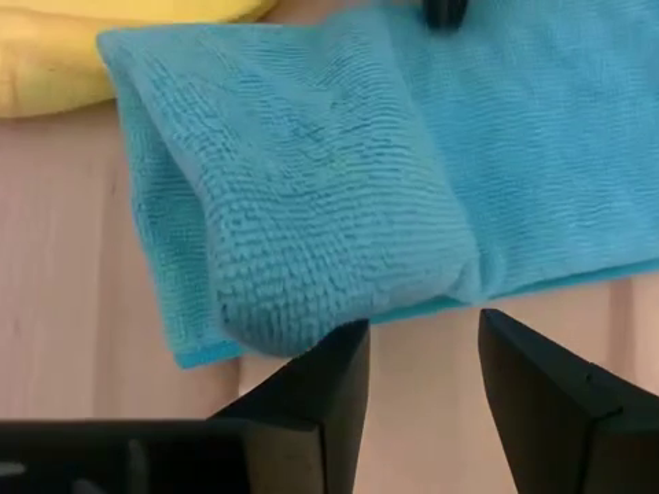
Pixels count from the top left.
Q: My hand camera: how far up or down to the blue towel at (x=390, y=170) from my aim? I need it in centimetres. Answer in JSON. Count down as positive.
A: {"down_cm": -3.3}
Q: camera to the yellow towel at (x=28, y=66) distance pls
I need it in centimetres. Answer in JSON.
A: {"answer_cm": 14.1}
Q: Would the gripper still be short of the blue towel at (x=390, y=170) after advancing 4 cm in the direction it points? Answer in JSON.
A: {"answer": false}
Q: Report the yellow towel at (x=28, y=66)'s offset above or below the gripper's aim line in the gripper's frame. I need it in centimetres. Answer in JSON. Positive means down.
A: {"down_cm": -6.1}
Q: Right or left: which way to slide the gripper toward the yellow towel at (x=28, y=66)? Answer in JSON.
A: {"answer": "left"}
